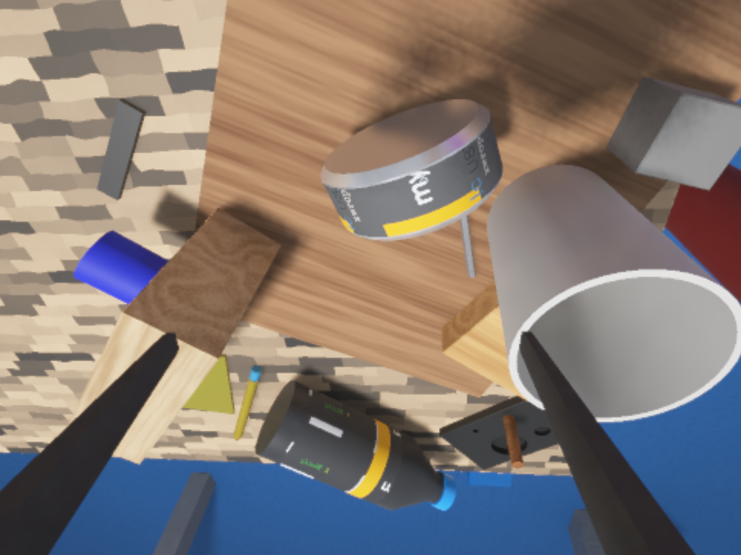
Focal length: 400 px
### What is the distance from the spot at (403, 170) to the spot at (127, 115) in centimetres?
18.5

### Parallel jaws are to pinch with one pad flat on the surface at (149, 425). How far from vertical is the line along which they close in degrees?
0

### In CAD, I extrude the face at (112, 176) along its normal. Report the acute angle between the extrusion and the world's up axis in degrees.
0

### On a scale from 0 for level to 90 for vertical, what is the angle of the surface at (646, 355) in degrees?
87

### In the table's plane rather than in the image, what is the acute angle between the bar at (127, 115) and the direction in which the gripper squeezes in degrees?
57

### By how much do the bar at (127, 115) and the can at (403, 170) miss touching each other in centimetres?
12.0

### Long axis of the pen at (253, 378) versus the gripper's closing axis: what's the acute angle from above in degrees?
70

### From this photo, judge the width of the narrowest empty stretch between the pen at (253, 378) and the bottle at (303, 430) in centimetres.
1.9

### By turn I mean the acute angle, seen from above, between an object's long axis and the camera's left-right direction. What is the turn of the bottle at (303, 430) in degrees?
34

